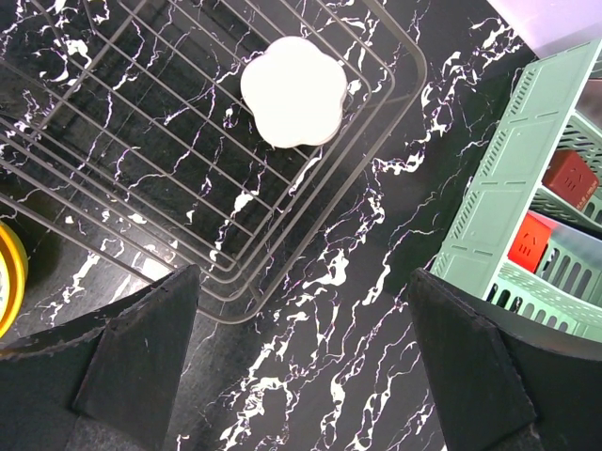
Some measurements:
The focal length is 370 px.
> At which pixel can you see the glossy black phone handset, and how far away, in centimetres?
This photo doesn't show any glossy black phone handset.
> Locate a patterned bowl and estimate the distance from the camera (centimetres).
I can't answer that: there isn't a patterned bowl in the photo.
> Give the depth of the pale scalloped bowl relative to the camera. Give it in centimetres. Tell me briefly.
30.5 centimeters or so.
